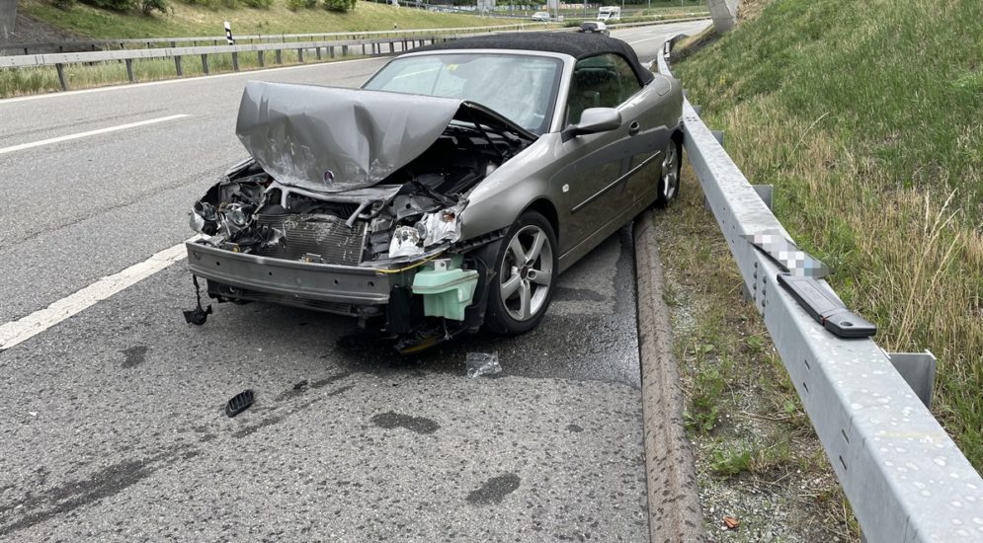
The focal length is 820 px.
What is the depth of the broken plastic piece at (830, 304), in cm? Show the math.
Endpoints: (785, 273), (863, 338)
Real span: about 32.0 cm
Apparent span = sqrt((863 - 785)^2 + (338 - 273)^2) = 102 px
Distance = focal length * real span / apparent span = 820 * 32.0 / 102 = 257.3 cm
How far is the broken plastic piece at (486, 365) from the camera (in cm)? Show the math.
Endpoints: (465, 365), (501, 365)
Real span: about 18.9 cm
Apparent span = 501 - 465 = 36 px
Distance = focal length * real span / apparent span = 820 * 18.9 / 36 = 430.5 cm
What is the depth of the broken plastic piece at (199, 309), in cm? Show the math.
Endpoints: (197, 278), (185, 321)
Real span: about 25.6 cm
Apparent span = sqrt((197 - 185)^2 + (321 - 278)^2) = 45 px
Distance = focal length * real span / apparent span = 820 * 25.6 / 45 = 466.5 cm
